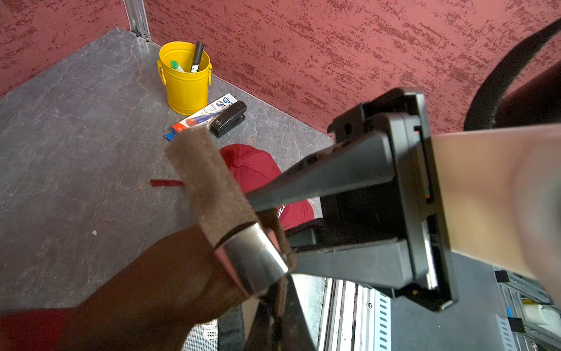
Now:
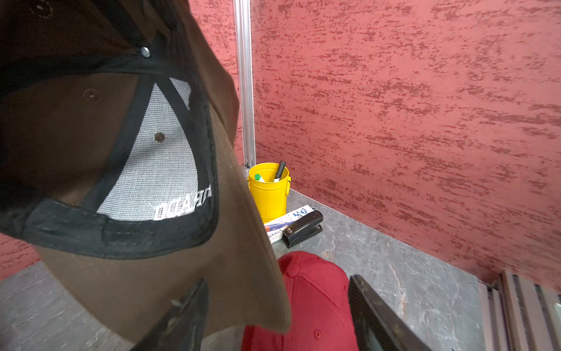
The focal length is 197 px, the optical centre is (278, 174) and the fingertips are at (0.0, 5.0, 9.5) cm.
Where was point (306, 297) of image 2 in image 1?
[249, 178]
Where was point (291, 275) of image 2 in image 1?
[237, 165]
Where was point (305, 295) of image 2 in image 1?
[249, 177]
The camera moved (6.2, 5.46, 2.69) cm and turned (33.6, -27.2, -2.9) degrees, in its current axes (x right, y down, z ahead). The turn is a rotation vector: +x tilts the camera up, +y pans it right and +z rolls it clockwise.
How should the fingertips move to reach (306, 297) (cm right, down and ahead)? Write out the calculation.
Match in image 1: (249, 178)
Lens distortion: small
Corrected for the turn = (249, 178) rotated by (-33.6, 27.2, 2.9) degrees = (349, 318)
Disparity in x = 349 - 306 = 43 px
Pixels from centre = 349 - 278 = 71 px
Depth = (focal length * move right - pixels from centre * move ahead) / disparity = (197 * 6.2 - 71 * 2.69) / 43 = (1221.4 - 190.99) / 43 = 1030.41 / 43 = 24.0 cm
Right of the camera ~ 3.4 cm
Down from the camera ~ 14.0 cm
Offset = (right, down, depth) - fingertips = (3.4, 14.0, 24.0) - (0.0, 5.0, 9.5) = (3.4, 9.0, 14.5) cm
Would the fingertips close on that exact spot? no
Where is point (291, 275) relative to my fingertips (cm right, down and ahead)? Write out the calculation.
Match in image 1: (237, 165)
Lens distortion: small
Corrected for the turn = (237, 165) rotated by (-33.6, 27.2, 2.9) degrees = (334, 296)
Disparity in x = 334 - 291 = 43 px
Pixels from centre = 334 - 278 = 56 px
Depth = (focal length * move right - pixels from centre * move ahead) / disparity = (197 * 6.2 - 56 * 2.69) / 43 = (1221.4 - 150.64) / 43 = 1070.76 / 43 = 24.9 cm
Right of the camera ~ 1.7 cm
Down from the camera ~ 11.9 cm
Offset = (right, down, depth) - fingertips = (1.7, 11.9, 24.9) - (0.0, 5.0, 9.5) = (1.7, 6.9, 15.4) cm
Would the fingertips close on that exact spot? no
